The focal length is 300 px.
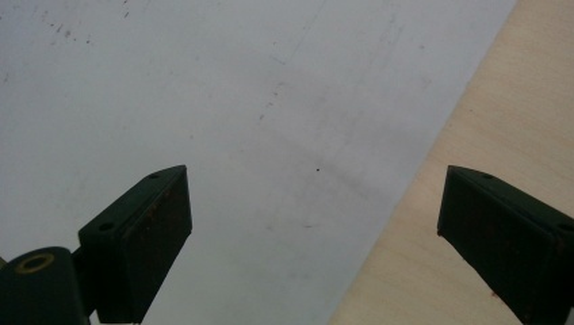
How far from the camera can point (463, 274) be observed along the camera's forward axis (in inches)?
8.22

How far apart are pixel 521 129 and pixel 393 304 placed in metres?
0.160

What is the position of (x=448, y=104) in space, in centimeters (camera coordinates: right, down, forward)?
(11.5, -4.1, 20.8)

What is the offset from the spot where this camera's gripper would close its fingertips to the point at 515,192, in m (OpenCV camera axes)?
(0.051, 0.002, -0.036)

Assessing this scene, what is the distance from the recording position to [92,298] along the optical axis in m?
0.065

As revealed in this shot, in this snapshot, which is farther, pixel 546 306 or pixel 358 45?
pixel 358 45

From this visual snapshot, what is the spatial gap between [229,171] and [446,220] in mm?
158

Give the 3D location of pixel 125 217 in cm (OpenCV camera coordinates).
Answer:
(-3.7, 1.3, 6.7)

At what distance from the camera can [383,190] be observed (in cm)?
20.6

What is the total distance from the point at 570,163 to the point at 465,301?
0.406 ft

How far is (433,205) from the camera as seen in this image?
21.7 centimetres

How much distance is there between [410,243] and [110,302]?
0.201 meters

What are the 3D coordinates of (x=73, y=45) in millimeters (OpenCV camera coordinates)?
(-187, -103, 256)

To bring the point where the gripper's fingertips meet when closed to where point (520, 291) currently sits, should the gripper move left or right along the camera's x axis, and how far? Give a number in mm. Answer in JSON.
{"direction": "right", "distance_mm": 47}

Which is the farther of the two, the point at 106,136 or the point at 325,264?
the point at 106,136

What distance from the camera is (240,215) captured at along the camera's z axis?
0.216m

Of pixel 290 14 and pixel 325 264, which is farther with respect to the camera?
pixel 290 14

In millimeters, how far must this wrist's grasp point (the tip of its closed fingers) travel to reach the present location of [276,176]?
106

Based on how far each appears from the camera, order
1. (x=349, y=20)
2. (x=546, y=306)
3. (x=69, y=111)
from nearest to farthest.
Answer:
(x=546, y=306), (x=349, y=20), (x=69, y=111)

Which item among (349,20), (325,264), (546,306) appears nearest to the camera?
(546,306)

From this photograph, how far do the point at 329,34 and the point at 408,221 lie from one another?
15.4 cm

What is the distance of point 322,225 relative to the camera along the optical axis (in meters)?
0.208

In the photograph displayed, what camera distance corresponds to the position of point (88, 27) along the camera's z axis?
0.842 ft

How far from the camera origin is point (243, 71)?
231mm

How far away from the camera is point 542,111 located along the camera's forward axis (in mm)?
215

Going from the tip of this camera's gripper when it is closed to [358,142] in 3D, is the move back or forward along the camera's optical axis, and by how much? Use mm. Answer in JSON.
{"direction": "forward", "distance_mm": 100}

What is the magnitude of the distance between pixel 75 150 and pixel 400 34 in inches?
10.83
